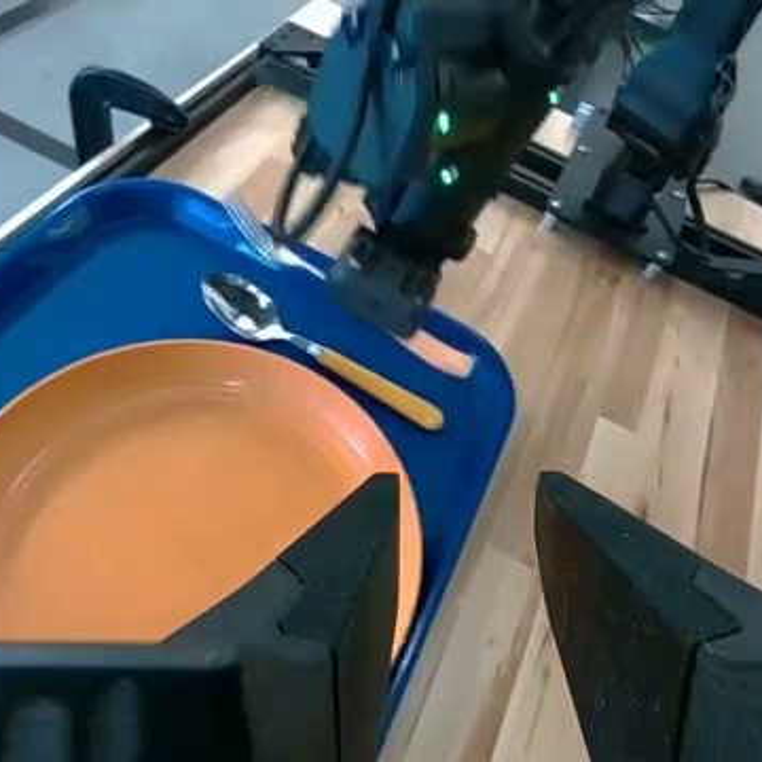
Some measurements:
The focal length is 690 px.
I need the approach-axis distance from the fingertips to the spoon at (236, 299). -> 39.3 cm.
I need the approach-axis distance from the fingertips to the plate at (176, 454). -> 28.0 cm.
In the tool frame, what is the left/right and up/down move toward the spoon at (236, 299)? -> 14.1 cm left, 5.5 cm down.
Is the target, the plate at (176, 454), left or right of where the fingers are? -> Left.
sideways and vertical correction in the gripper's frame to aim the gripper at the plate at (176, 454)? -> 15.5 cm left, 12.5 cm down.
